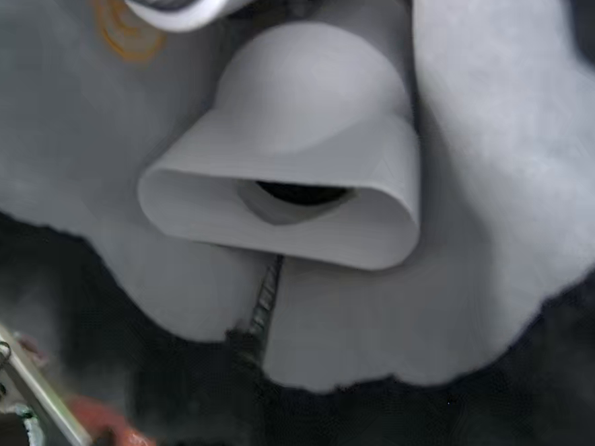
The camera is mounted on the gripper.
> which one closer to camera, the spot at (14, 366) or the spot at (332, 412)?
Options: the spot at (332, 412) | the spot at (14, 366)
the spot at (332, 412)
> Tell me the distance from the viewpoint to the spot at (583, 131).
Options: 1.3 centimetres | 0.6 centimetres | 2.8 centimetres | 6.2 centimetres
6.2 centimetres
> Range to the spot at (12, 429)?
Options: 35.4 centimetres | 21.0 centimetres
35.4 centimetres
> How far is the spot at (12, 429) to the spot at (14, 366)?
Options: 7.6 centimetres | 4.8 centimetres
7.6 centimetres
